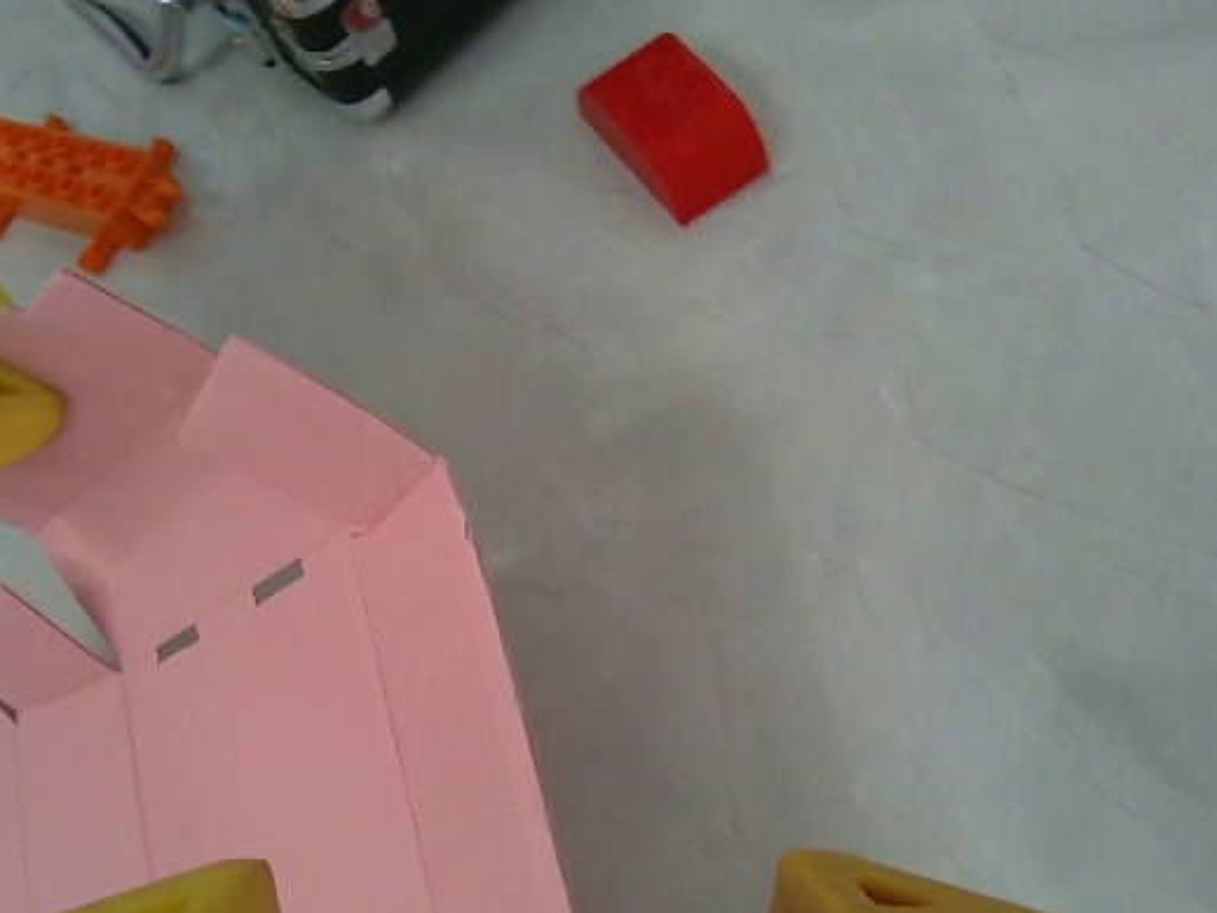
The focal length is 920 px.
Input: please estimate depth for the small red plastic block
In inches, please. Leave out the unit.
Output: 10.8
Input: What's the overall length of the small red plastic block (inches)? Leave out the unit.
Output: 2.1
